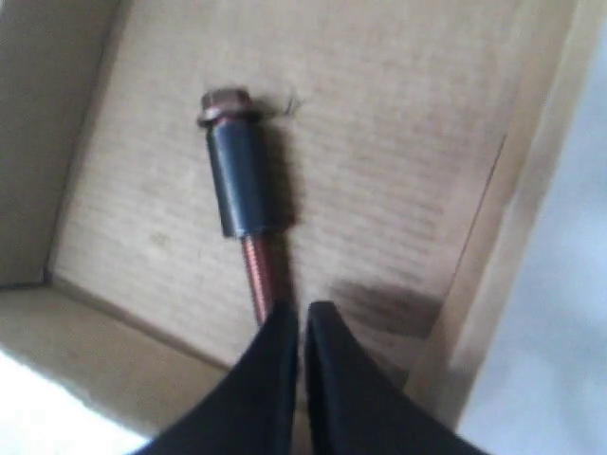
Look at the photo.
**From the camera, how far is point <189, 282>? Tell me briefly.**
Somewhere near 0.160 m.

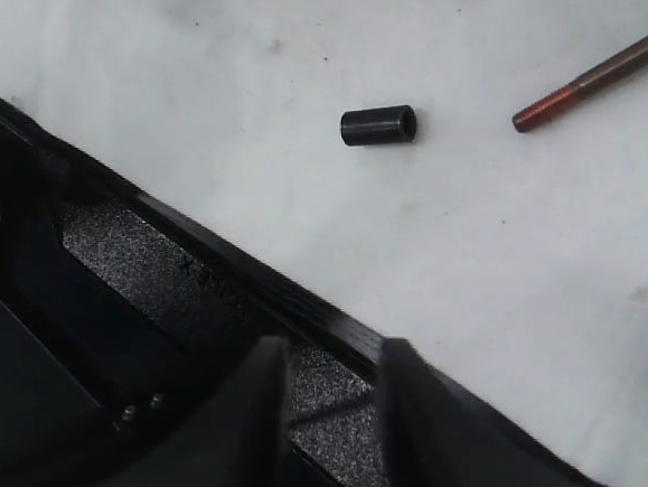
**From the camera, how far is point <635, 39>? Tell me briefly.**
Somewhere near 0.202 m.

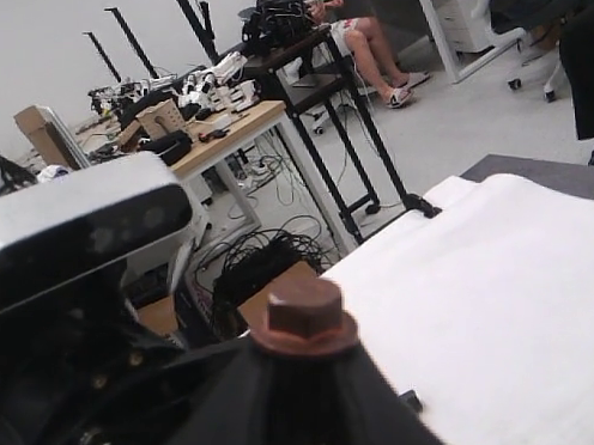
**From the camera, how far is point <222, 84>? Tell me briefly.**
Somewhere near 2.058 m.

